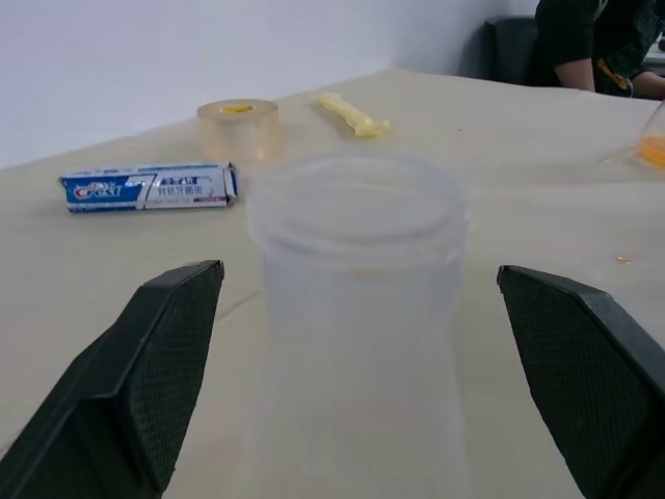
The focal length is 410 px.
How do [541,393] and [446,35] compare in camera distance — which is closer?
[541,393]

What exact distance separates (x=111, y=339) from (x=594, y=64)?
4.154ft

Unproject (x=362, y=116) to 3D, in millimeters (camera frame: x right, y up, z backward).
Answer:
(41, 190, -579)

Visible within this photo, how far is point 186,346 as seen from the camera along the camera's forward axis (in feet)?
0.250

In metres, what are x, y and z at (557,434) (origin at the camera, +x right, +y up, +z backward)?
(0.042, -0.034, -0.076)

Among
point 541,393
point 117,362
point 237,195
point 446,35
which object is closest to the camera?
point 117,362

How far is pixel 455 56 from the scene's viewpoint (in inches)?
39.70

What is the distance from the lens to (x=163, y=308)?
0.226 feet

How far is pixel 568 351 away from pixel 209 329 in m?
0.073

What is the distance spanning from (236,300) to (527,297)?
20.2 centimetres

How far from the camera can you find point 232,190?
14.85 inches

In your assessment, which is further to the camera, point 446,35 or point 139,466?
point 446,35

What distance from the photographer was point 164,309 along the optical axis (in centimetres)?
6.9

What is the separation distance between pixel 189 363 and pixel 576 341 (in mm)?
70

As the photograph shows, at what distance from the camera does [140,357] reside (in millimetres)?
61

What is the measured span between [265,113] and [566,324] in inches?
18.02

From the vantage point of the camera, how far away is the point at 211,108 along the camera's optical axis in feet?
1.677

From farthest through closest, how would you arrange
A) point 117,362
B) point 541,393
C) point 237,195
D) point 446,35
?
point 446,35 > point 237,195 > point 541,393 > point 117,362

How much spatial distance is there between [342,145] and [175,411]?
491 mm

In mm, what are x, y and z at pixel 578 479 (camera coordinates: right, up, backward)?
(42, -39, -69)

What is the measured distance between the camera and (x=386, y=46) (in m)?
0.868

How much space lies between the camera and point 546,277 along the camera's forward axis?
8.6 cm

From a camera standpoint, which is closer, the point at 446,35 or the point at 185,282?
the point at 185,282
